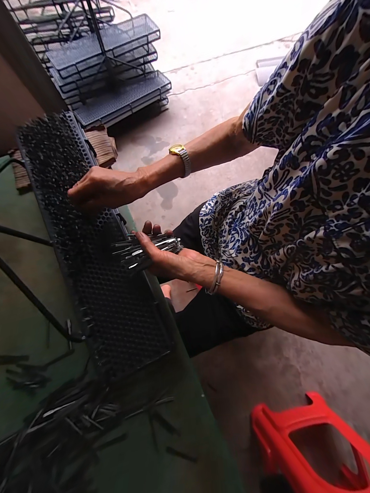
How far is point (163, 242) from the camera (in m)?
0.312
